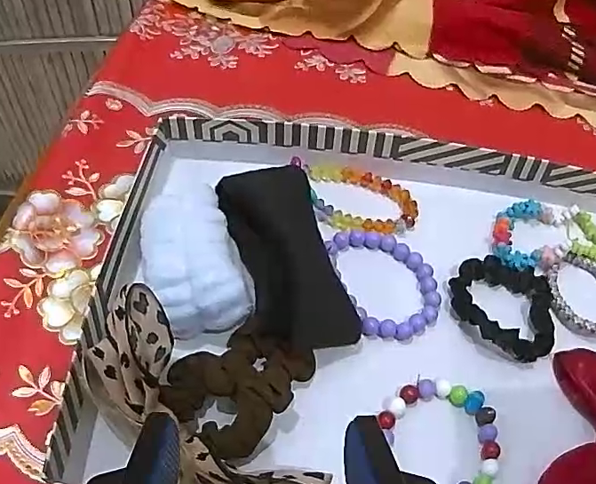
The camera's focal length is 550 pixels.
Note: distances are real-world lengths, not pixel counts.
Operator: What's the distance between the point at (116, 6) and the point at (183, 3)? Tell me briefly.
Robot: ~39.0 cm
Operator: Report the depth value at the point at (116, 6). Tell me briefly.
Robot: 78.7 cm from the camera.
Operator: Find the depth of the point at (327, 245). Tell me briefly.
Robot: It's 31.2 cm away.
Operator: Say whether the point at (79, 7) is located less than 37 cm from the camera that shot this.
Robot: No
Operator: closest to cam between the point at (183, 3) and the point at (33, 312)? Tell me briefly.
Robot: The point at (33, 312) is closer to the camera.
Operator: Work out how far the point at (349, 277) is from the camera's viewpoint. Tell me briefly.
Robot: Roughly 30.7 cm.
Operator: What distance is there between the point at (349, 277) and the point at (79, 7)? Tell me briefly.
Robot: About 73.9 cm apart.
